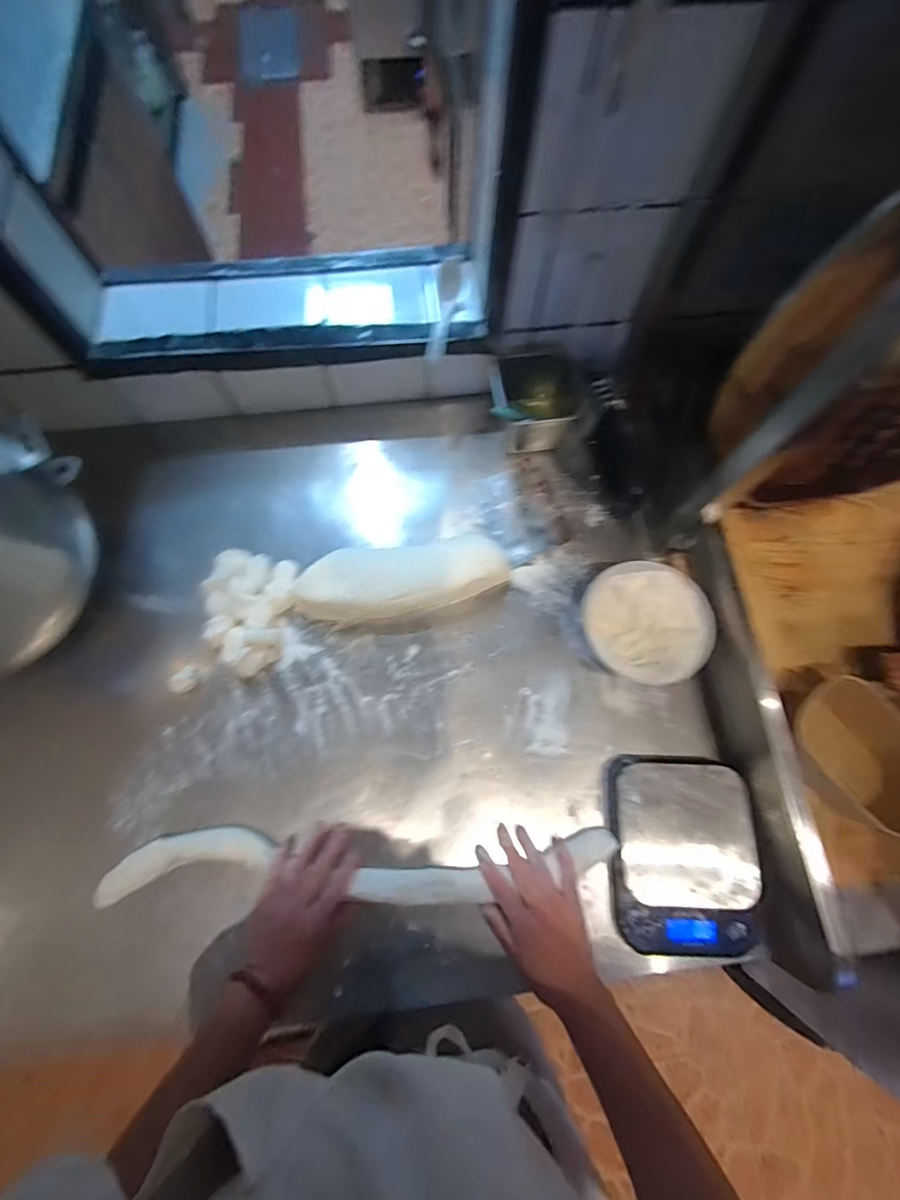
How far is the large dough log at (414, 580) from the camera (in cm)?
61.5
